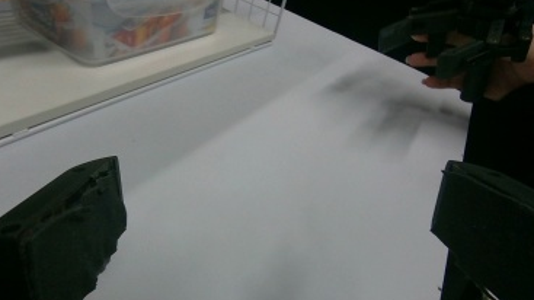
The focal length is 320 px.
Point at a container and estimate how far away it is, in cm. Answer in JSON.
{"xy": [111, 22], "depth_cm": 25.6}
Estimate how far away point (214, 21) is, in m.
0.370
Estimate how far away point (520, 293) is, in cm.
6.4
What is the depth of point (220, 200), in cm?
21.4
